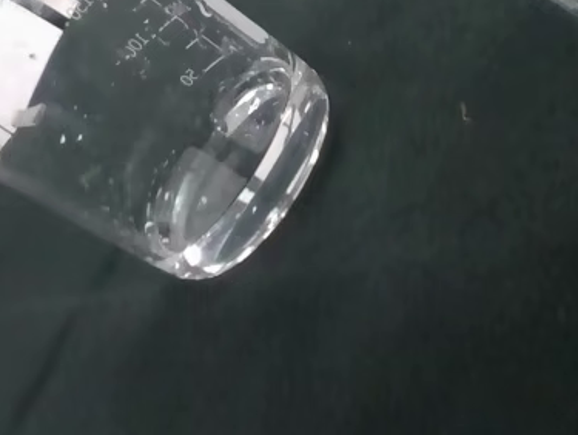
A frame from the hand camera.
**Would you say pixel column 207, row 283 is behind pixel column 481, row 269, depth-wise, from the camera's view? Answer in JSON.**
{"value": true}

**Looking at this photo, would you say pixel column 472, row 326 is nearer to the camera than pixel column 3, row 246? Answer in JSON.**
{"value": true}

**Looking at this photo, what's the depth of pixel column 563, row 431, in mm? Answer in JSON.**
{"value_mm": 128}

**How far would I have to move to get from pixel column 481, row 269 to pixel column 563, row 431 in a straight line, in mm? Answer in JSON.**
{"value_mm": 37}

**Is the distance from the camera to pixel column 190, row 381 greater than the distance to pixel column 102, row 300? Answer in JSON.**
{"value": false}

**How far does pixel column 472, row 326 sit from pixel column 190, row 381, in mm? Answer in JSON.**
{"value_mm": 83}

